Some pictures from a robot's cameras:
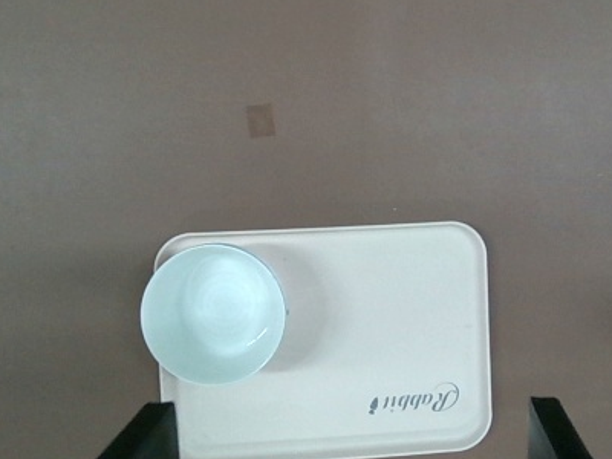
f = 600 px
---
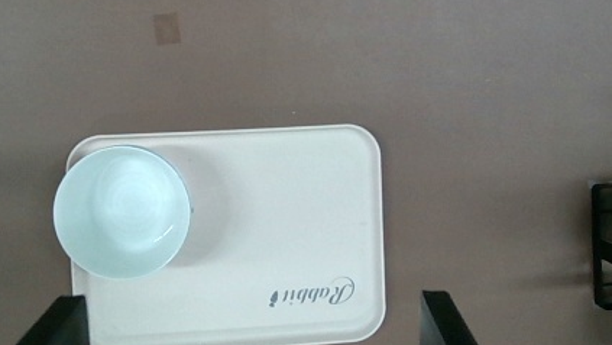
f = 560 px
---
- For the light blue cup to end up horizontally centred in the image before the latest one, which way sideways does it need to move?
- right
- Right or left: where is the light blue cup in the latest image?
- left
